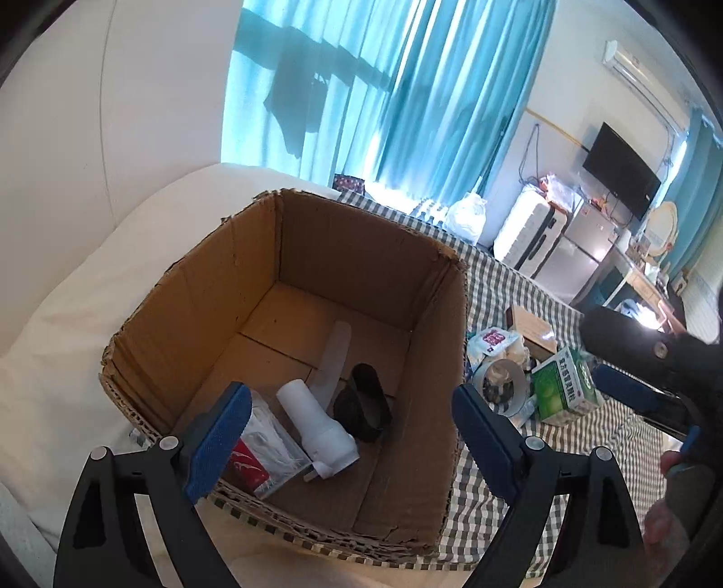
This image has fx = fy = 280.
Need depth of the checked cloth at x=506, y=290 from the camera. (in cm) Round it. Answer: around 49 centimeters
The small packet at x=490, y=342 and the white bottle at x=319, y=423: which one is nearer to the camera? Answer: the white bottle
is the open cardboard box at x=344, y=235 closer than 20 centimeters to the camera
Reply YES or NO. Answer: NO
hey which is further back, the suitcase at x=529, y=235 or the tape roll at x=502, y=385 Answer: the suitcase
Depth estimate for the tan box at x=533, y=328, please. (in cm) Round it. Answer: around 40 centimeters
Hey, which is nearer the camera, the green carton at x=567, y=387 or the point at x=195, y=163? Answer: the green carton at x=567, y=387
